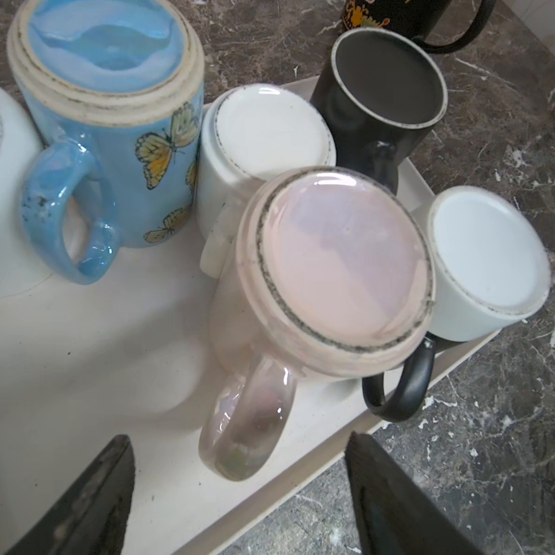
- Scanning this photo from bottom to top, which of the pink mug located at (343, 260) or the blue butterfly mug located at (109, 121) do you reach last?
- The blue butterfly mug
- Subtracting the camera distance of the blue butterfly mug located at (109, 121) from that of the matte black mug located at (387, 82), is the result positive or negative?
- Positive
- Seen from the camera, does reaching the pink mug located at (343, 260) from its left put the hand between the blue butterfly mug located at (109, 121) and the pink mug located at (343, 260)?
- Yes
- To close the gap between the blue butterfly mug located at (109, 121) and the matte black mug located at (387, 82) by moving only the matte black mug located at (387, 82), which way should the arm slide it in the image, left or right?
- Left
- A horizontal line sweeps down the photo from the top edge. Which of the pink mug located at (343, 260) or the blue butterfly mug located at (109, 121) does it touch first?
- The blue butterfly mug
